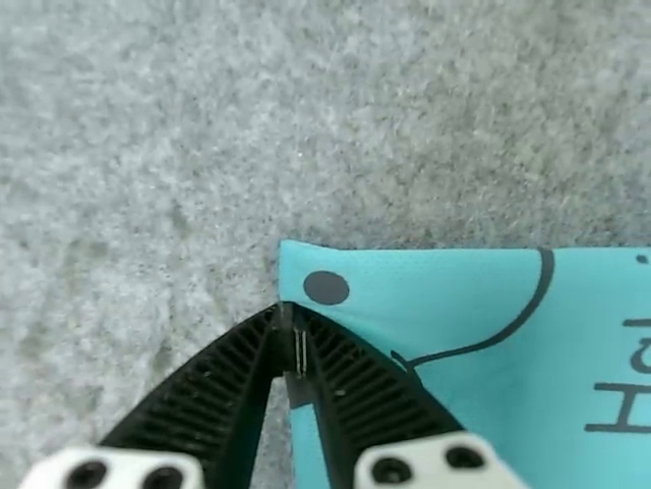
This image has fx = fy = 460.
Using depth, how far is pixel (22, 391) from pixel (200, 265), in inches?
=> I'd say 2.7 in.
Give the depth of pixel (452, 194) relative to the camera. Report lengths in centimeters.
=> Depth: 13.7 cm.
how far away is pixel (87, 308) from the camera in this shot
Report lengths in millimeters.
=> Its depth is about 142 mm.
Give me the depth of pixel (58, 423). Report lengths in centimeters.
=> About 14.7 cm from the camera.
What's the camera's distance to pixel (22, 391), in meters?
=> Its depth is about 0.146 m.
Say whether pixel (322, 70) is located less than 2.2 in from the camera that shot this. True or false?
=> false
